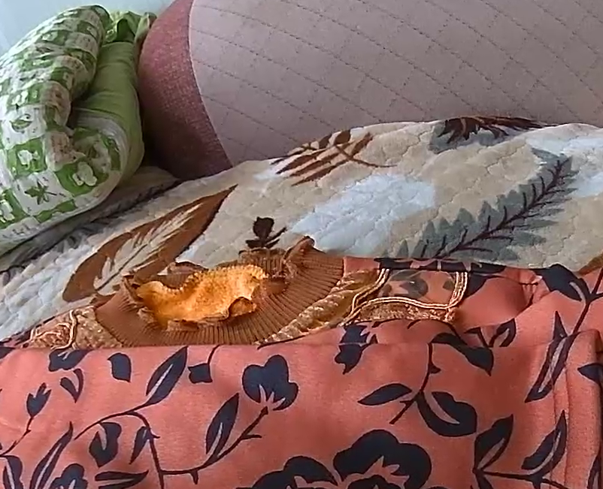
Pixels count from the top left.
Q1. Tell me the distance from the camera to the point at (320, 418). Measure in mm. Digits only.
A1. 172

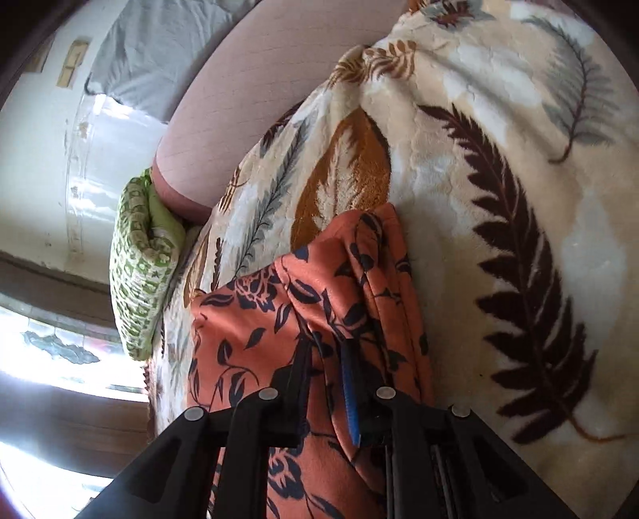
Q2. Tell me the distance from the camera to the point at (409, 278). Measure in mm. Digits only.
A2. 126

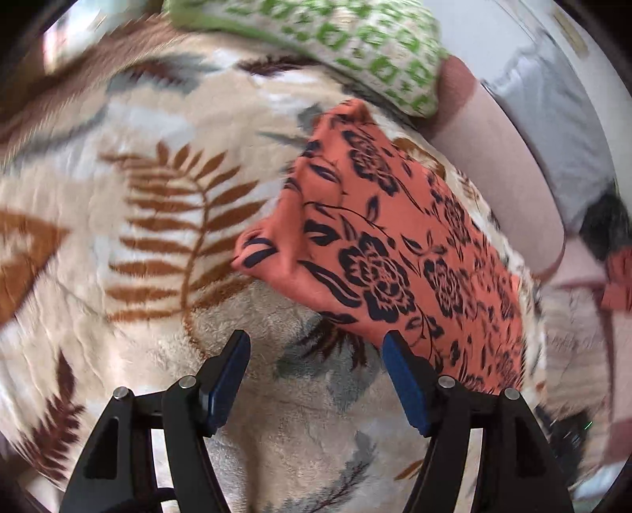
Q3. Tell me the distance from the camera to the point at (450, 294). Measure in mm. Digits only.
A3. 234

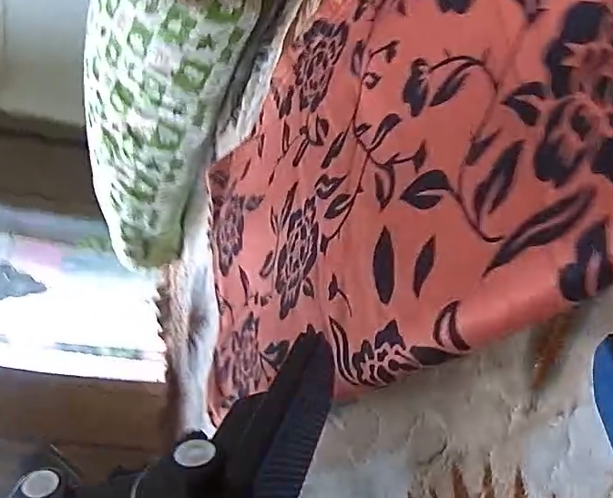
Q4. Tell me the distance from the camera to the point at (384, 137). Measure in mm. Digits only.
A4. 272

